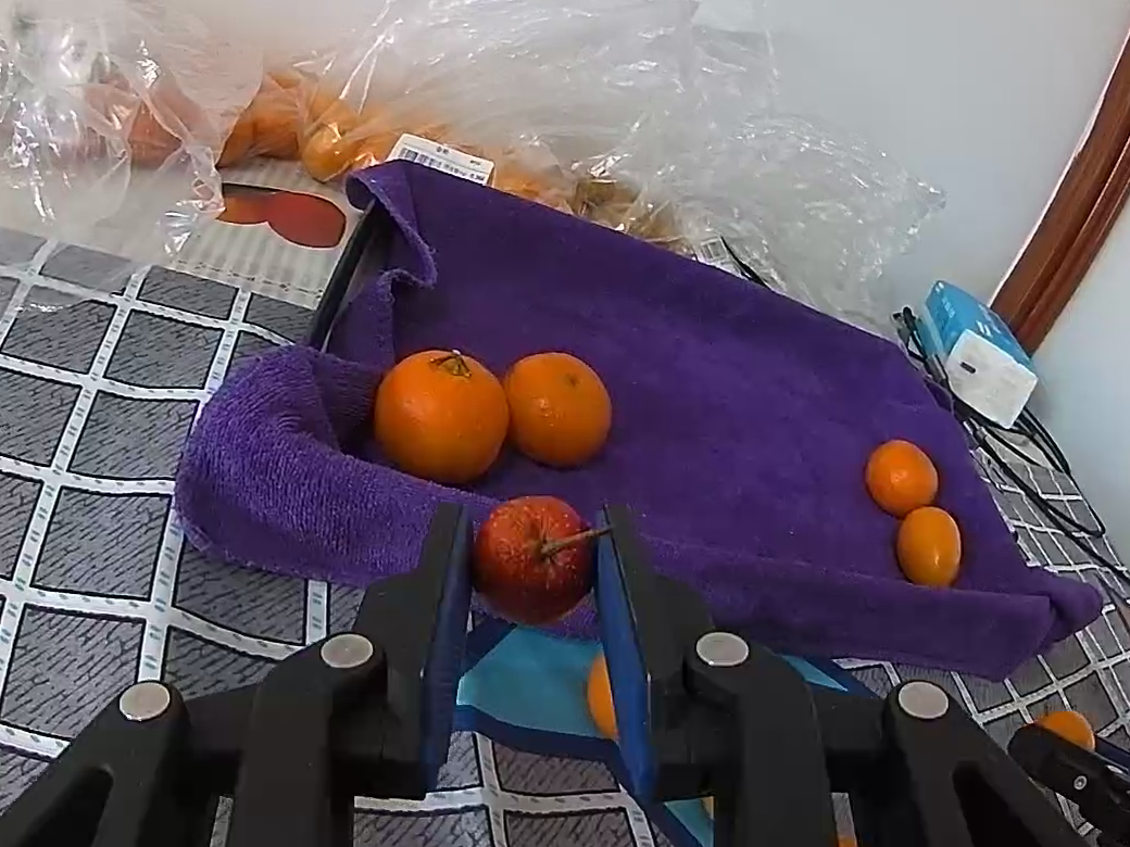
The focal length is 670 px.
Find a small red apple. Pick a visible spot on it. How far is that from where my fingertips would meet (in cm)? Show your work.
Where the fingertips would meet: pixel (530, 527), depth ≈ 13.1 cm
Small red apple: pixel (529, 559), depth ≈ 11.0 cm
Forward = object depth - fingertip depth = 11.0 - 13.1 = -2.1 cm
Right of the fingertips ≈ 0.0 cm
Down from the fingertips ≈ 0.0 cm
Total distance = √(forward² + right² + down²) = √((-2.1)² + 0.0² + 0.0²) = 2.1 cm
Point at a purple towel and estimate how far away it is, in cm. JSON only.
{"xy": [714, 359], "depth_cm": 34.7}
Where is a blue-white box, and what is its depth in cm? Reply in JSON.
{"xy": [982, 348], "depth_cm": 45.7}
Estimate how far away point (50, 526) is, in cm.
14.3
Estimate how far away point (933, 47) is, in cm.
45.4
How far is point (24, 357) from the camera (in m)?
0.177
